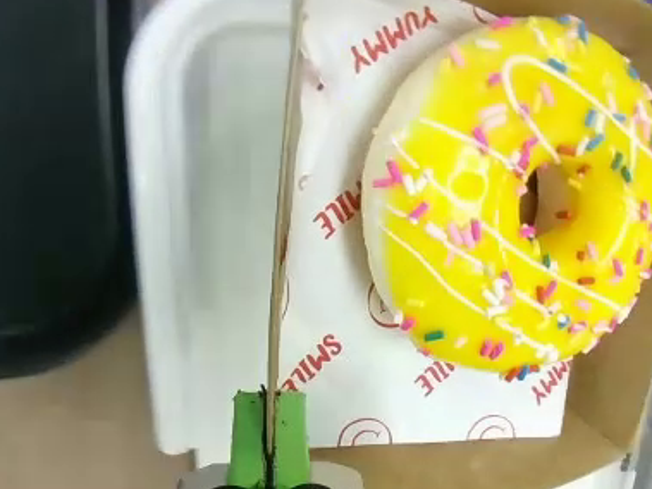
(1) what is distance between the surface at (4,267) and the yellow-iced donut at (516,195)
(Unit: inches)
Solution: I'd say 7.3 inches.
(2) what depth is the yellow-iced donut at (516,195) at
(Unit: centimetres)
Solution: It's about 13.2 centimetres away.
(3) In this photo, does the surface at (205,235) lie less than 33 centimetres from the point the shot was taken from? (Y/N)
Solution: Y
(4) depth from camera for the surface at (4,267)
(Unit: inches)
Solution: Maybe 8.5 inches.
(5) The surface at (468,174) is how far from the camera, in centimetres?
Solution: About 12.6 centimetres from the camera.
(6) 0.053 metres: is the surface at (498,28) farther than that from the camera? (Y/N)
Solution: Y
